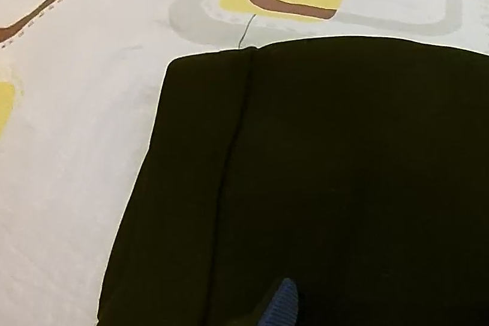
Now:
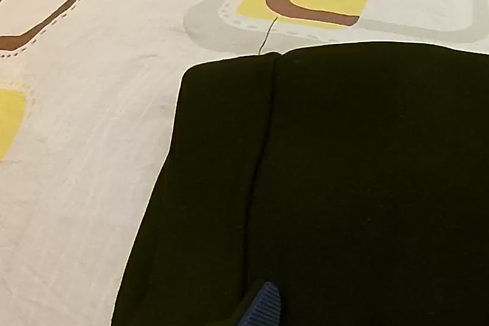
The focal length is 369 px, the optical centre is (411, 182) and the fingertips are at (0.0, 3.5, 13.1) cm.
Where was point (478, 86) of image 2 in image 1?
[442, 76]
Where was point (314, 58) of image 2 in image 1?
[290, 51]
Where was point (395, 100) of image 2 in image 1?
[362, 89]
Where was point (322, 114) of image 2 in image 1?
[294, 101]
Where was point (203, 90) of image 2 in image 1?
[184, 81]
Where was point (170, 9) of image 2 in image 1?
[154, 2]
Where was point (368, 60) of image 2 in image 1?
[341, 53]
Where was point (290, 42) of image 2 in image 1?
[269, 35]
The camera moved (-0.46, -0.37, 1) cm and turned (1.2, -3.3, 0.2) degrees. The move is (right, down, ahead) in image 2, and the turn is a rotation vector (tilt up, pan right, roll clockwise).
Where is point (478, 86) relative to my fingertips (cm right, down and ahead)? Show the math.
Same point in image 1: (442, 76)
Lens distortion: too large to triangulate
Estimated depth ≈ 15.3 cm
Right of the camera ≈ 2.9 cm
Down from the camera ≈ -4.1 cm
From the fingertips = (right, down, depth) - fingertips = (2.9, -4.1, 15.3) - (0.0, 3.5, 13.1) = (2.9, -7.6, 2.2) cm
Between the fingers? no
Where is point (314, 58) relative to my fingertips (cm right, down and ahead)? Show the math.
Same point in image 1: (290, 51)
Lens distortion: too large to triangulate
Estimated depth ≈ 14.8 cm
Right of the camera ≈ -4.2 cm
Down from the camera ≈ -5.3 cm
From the fingertips = (right, down, depth) - fingertips = (-4.2, -5.3, 14.8) - (0.0, 3.5, 13.1) = (-4.2, -8.8, 1.7) cm
Between the fingers? no
